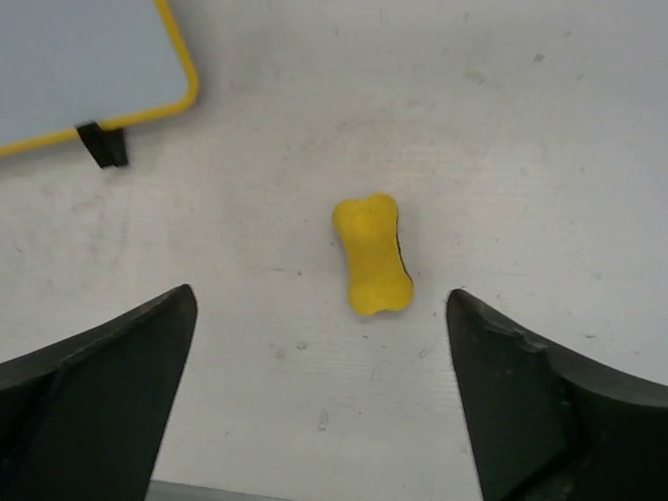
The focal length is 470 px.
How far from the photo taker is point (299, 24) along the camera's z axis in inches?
12.01

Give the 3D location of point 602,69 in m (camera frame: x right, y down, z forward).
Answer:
(0.164, -0.111, 0.279)

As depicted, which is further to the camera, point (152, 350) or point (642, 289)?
point (642, 289)

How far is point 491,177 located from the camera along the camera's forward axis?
0.952 feet

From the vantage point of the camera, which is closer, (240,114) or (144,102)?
(144,102)

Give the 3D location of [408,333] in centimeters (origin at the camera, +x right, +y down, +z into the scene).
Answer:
(4.8, 5.3, 30.1)

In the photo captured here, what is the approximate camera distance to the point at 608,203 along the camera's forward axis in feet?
0.921

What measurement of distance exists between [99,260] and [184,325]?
0.738ft

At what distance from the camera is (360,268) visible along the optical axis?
0.928ft

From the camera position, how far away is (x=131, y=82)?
0.280m

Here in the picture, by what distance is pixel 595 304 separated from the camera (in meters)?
0.284

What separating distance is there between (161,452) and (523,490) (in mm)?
302

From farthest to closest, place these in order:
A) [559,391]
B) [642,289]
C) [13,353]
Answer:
[13,353], [642,289], [559,391]

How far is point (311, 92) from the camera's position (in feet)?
1.000

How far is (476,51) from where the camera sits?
0.289 m

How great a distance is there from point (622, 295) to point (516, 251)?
69 mm

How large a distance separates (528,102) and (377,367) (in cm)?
19.3

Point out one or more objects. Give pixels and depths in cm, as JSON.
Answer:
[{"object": "small yellow bone-shaped eraser block", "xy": [373, 254], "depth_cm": 28.0}]
